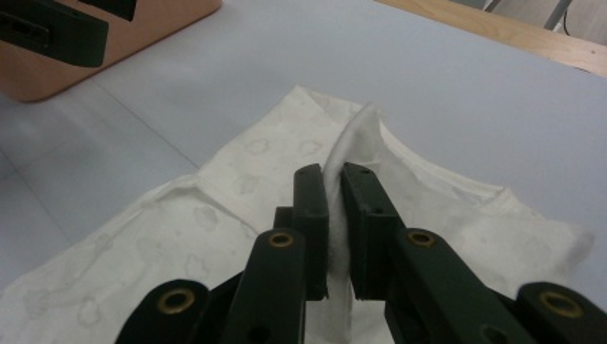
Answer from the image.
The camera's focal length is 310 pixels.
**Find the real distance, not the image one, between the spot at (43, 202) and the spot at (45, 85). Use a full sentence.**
The distance from the spot at (43, 202) to the spot at (45, 85) is 4.9 in.

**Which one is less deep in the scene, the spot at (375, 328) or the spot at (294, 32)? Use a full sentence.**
Of the spot at (375, 328) and the spot at (294, 32), nearest the camera position is the spot at (375, 328).

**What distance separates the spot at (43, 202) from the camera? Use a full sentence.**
The spot at (43, 202) has a depth from the camera of 8.6 in.

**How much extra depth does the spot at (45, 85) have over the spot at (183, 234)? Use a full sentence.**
The spot at (45, 85) sits deeper in the scene than the spot at (183, 234), by 3.1 in.

